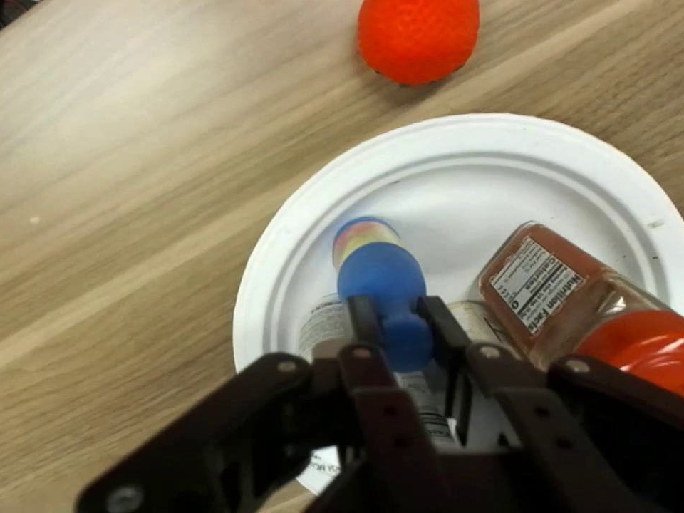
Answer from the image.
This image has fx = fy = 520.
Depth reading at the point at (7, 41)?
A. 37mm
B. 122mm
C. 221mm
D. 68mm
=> C.
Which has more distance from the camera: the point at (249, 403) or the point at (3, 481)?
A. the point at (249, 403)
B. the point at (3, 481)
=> B.
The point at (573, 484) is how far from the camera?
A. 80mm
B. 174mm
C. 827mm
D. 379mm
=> A.
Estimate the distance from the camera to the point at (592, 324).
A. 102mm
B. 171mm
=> B.
